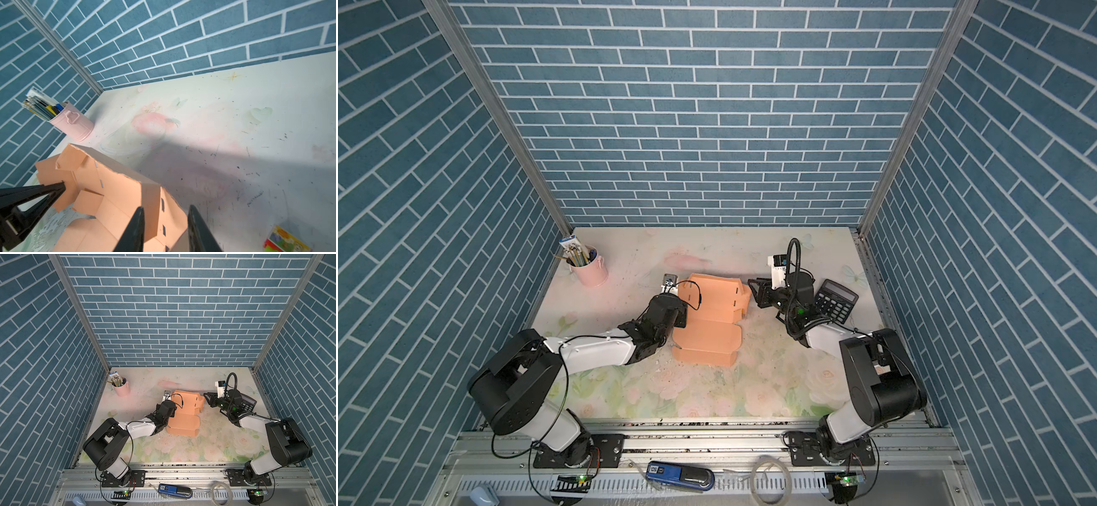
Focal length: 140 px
Question: If I want the fingers aimed exactly at the small colourful card @ (285, 242), how do I shift them without going forward?
Answer: The alignment correction needed for the small colourful card @ (285, 242) in the gripper's own frame is 12.1 cm to the right and 6.5 cm down.

Question: What's the forward offset of the small colourful card @ (285, 242) from the fingertips along the tool axis?
Answer: In the pointing direction, the distance still to close between the jaws and the small colourful card @ (285, 242) is 1.6 cm.

